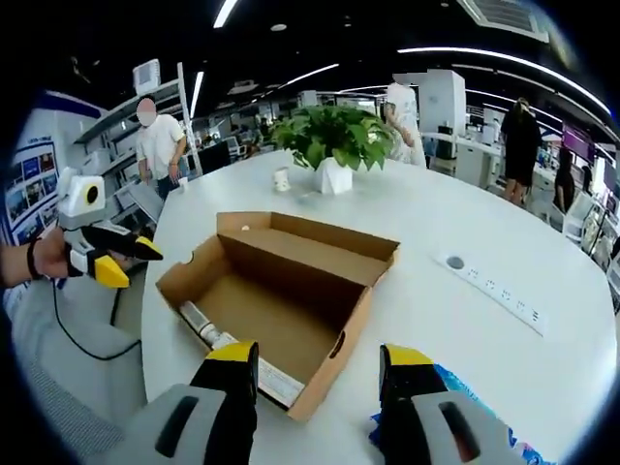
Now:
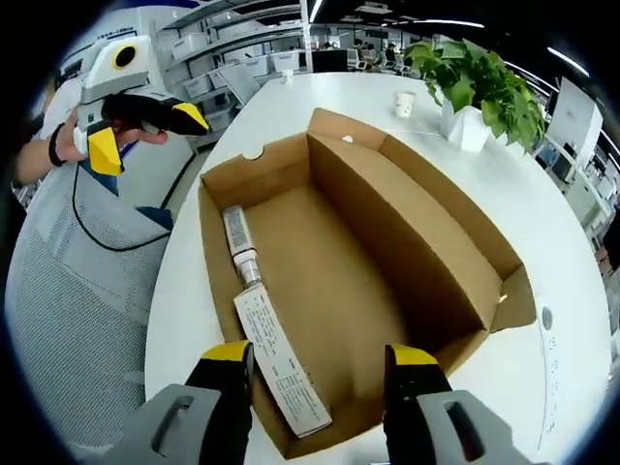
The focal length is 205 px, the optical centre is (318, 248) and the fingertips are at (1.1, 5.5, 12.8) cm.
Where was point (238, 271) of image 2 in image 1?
[206, 341]
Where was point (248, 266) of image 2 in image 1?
[212, 335]
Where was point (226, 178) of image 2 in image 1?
[173, 282]
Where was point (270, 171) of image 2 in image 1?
[203, 269]
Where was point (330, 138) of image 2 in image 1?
[234, 231]
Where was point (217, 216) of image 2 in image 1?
[176, 312]
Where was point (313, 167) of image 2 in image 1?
[230, 256]
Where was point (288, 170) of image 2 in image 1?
[215, 264]
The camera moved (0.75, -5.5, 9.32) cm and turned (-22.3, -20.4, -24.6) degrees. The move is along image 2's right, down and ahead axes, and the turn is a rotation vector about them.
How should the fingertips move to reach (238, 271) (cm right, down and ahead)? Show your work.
Match in image 1: (206, 341)
Lens distortion: too large to triangulate
Depth by eye ≈ 21.0 cm
Right of the camera ≈ -8.6 cm
Down from the camera ≈ 2.5 cm
Offset = (right, down, depth) - fingertips = (-8.6, 2.5, 21.0) - (1.1, 5.5, 12.8) = (-9.7, -3.0, 8.2) cm
Would the fingertips close on that exact spot? no
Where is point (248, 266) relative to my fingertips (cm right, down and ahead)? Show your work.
Match in image 1: (212, 335)
Lens distortion: too large to triangulate
Depth by eye ≈ 20.8 cm
Right of the camera ≈ -7.4 cm
Down from the camera ≈ 2.0 cm
Offset = (right, down, depth) - fingertips = (-7.4, 2.0, 20.8) - (1.1, 5.5, 12.8) = (-8.5, -3.5, 8.0) cm
Would the fingertips close on that exact spot? no
